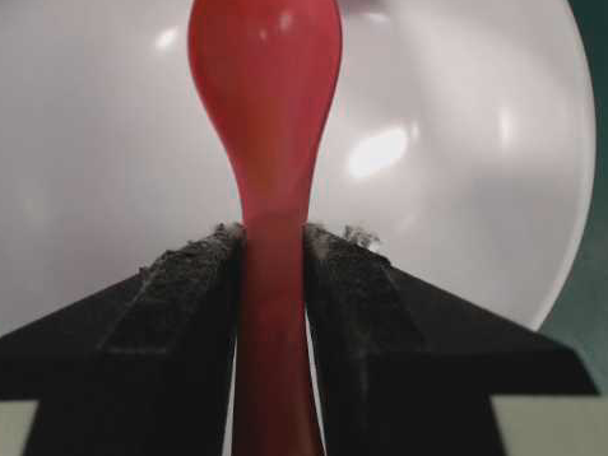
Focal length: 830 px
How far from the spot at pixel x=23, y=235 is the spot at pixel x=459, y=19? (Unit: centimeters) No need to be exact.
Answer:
12cm.
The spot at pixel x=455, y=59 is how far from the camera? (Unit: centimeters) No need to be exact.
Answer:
21cm.
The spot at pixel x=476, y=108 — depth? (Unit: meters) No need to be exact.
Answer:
0.21m.
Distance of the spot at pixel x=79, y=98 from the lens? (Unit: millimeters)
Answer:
224mm.
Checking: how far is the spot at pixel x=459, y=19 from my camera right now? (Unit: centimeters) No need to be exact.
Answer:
20cm.
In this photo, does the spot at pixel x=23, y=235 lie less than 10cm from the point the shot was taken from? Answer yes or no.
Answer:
No.
